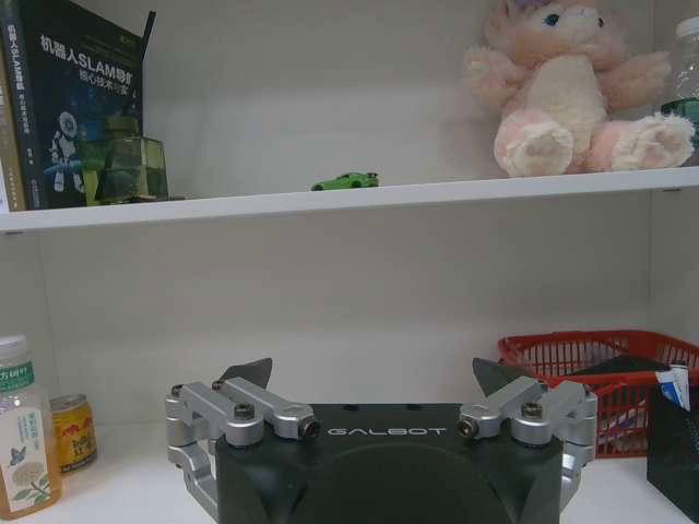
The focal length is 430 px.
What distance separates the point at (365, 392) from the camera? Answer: around 69.6 cm
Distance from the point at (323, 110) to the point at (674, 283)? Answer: around 57.1 cm
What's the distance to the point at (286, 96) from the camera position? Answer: around 64.4 cm
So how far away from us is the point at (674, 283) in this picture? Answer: around 61.3 cm
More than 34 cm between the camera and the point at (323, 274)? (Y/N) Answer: Y
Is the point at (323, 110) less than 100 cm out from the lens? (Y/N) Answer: Y
